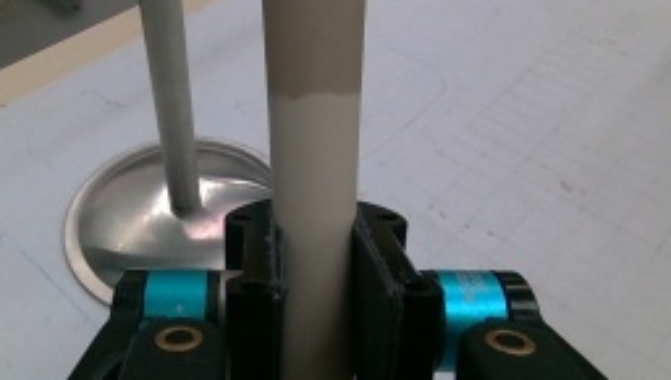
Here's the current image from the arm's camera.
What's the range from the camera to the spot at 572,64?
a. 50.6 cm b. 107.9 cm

a.

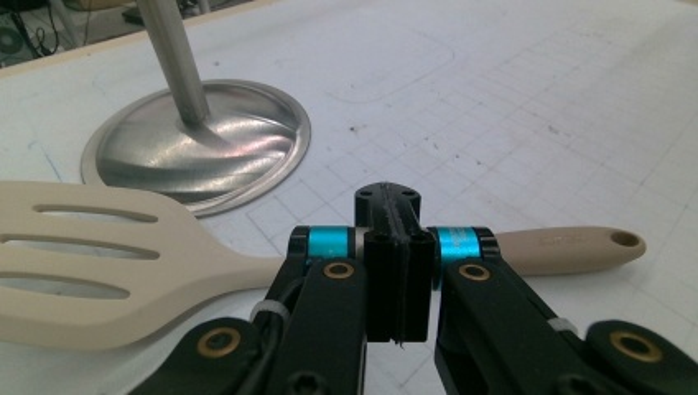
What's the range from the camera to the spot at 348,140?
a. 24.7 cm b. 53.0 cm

a.

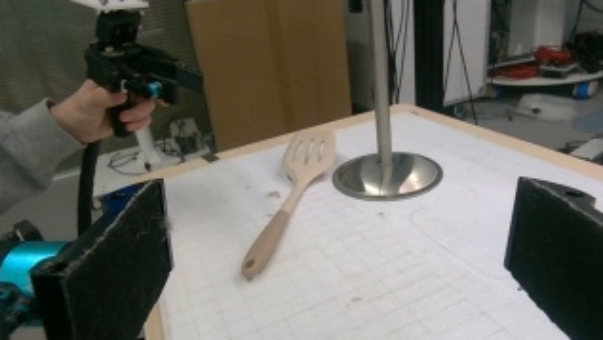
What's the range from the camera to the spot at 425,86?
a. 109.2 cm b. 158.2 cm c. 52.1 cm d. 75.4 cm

b.

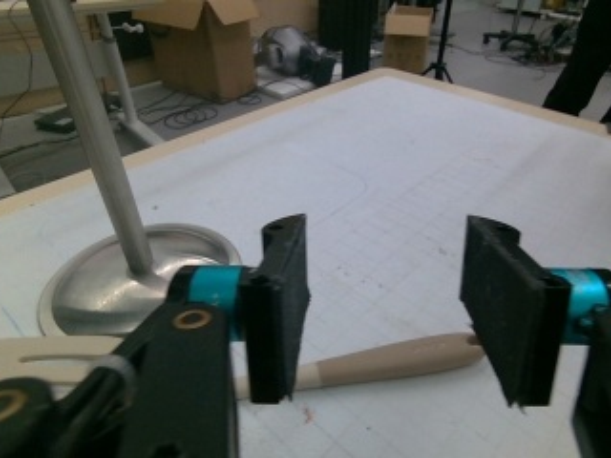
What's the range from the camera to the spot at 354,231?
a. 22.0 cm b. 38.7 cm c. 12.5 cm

b.

